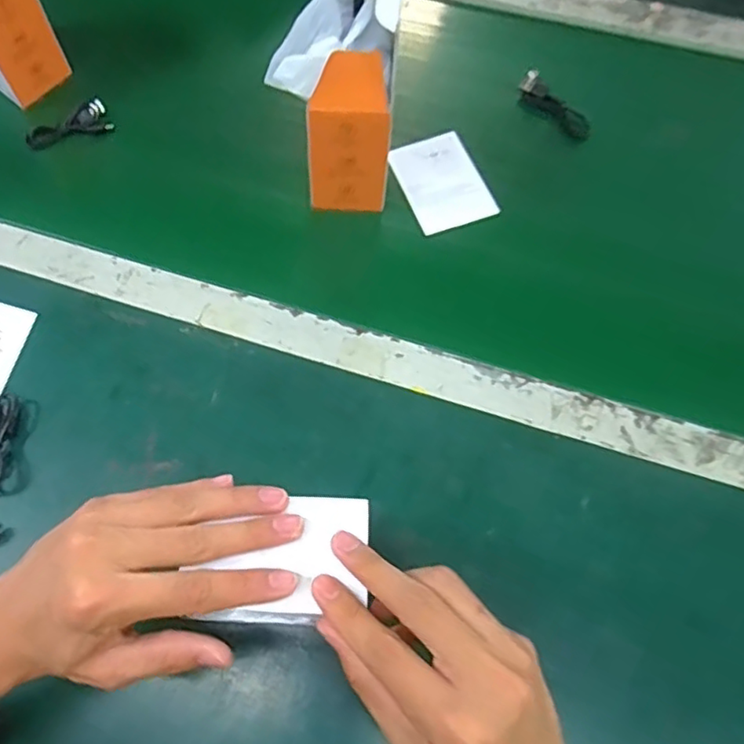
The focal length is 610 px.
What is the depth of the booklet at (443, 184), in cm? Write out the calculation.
Opposite edges: (420, 140), (463, 225)
Physical size ≈ 8.8 cm
Size in the image = sqrt((463 - 420)^2 + (225 - 140)^2) = 95 px
Distance = focal length * physical size / size in the image = 610 * 8.8 / 95 = 56.5 cm
